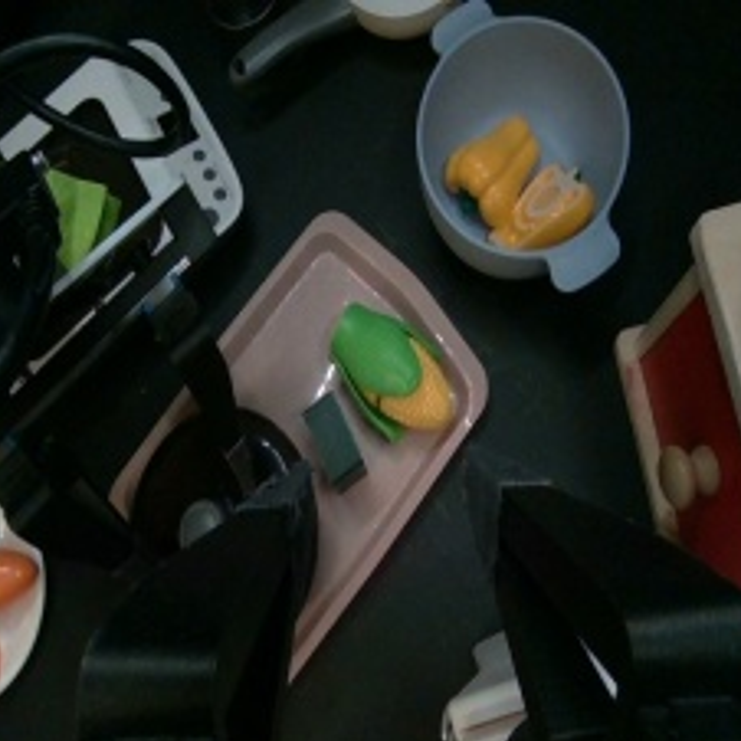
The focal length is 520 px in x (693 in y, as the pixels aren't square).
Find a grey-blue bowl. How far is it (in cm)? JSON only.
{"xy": [490, 67], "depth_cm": 32.7}
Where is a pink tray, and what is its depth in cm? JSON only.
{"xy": [277, 349], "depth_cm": 35.5}
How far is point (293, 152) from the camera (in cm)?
38.7
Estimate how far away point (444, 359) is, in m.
0.328
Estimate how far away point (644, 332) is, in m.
0.296
